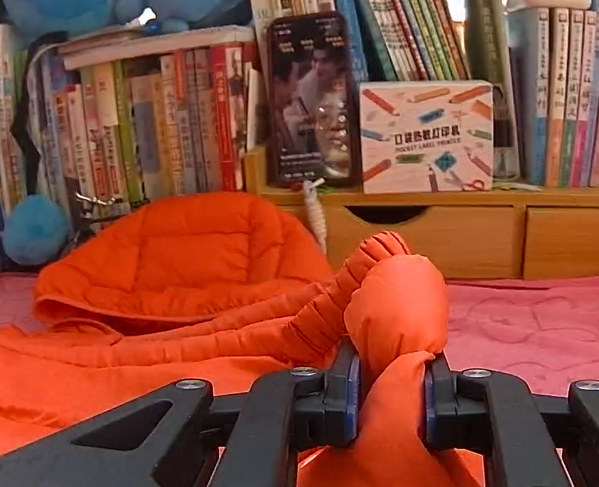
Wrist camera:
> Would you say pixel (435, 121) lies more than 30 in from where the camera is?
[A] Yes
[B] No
B
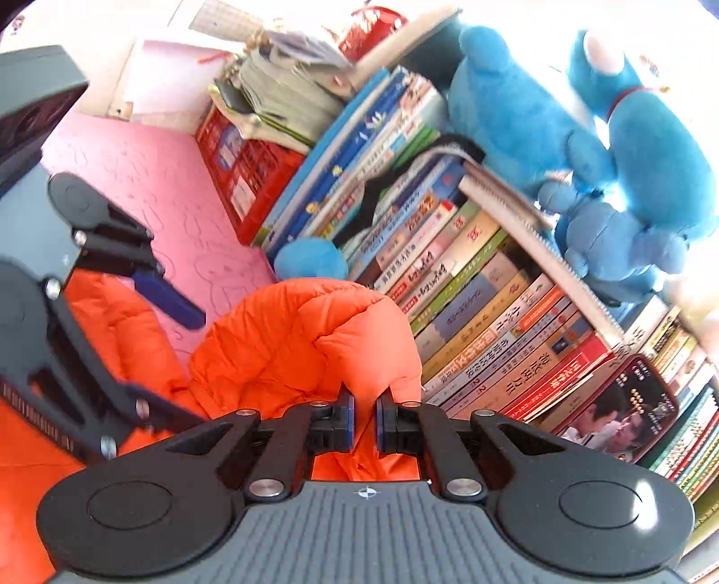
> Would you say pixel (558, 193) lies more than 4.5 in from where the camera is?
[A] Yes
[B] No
A
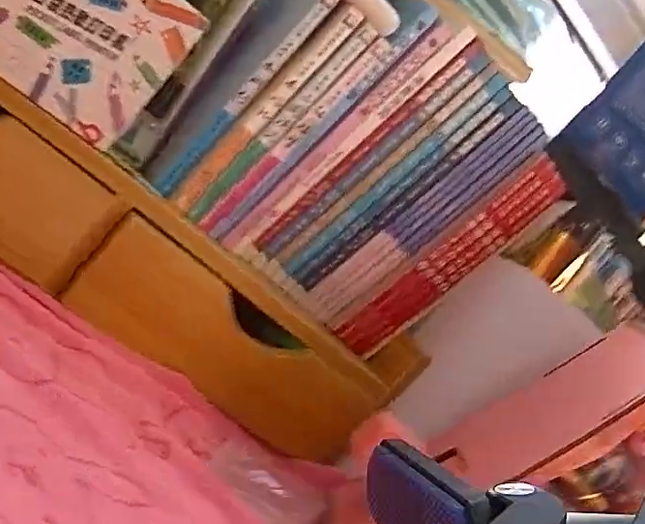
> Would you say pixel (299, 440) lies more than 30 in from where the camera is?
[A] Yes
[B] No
B
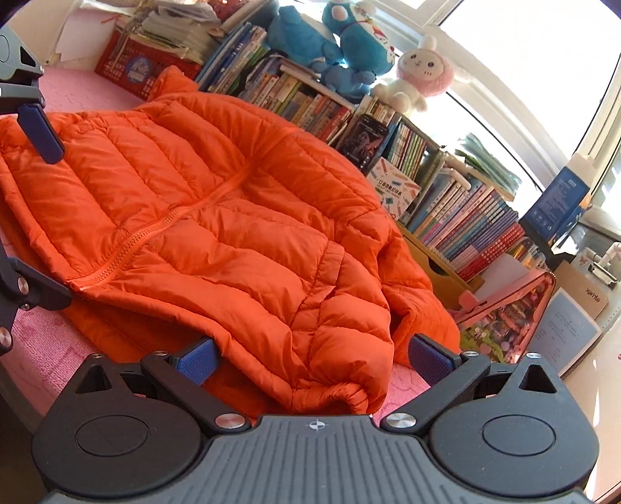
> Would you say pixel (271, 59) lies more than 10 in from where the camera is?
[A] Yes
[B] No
A
